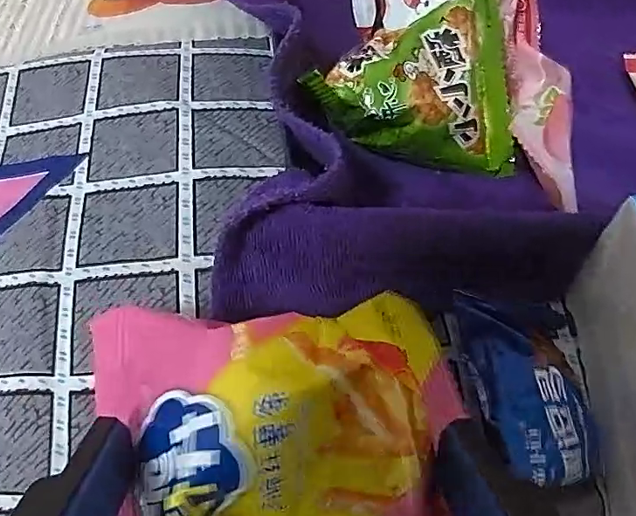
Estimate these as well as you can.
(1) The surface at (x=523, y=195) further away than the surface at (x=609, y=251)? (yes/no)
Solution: Yes
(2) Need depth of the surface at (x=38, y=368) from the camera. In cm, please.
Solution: 15.3 cm
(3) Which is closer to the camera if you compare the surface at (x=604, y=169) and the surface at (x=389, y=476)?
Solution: The surface at (x=389, y=476)
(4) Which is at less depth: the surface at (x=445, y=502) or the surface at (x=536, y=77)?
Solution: The surface at (x=445, y=502)
